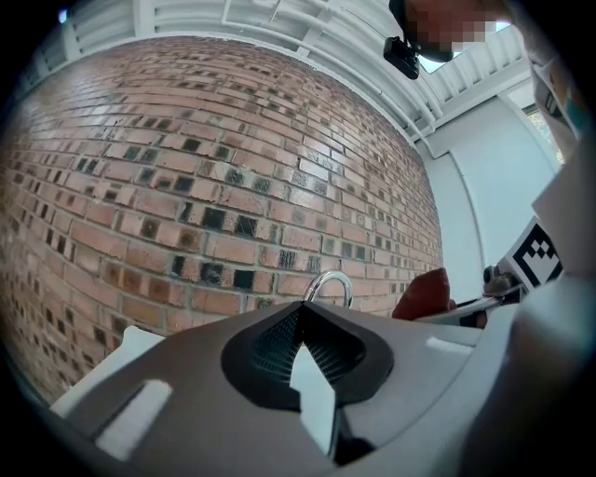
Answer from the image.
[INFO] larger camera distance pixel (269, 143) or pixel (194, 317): Pixel (269, 143).
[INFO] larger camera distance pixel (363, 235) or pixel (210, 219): Pixel (363, 235).
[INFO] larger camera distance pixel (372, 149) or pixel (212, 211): Pixel (372, 149).
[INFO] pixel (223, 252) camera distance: 0.292 m.
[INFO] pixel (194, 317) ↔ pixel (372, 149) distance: 1.004 m.
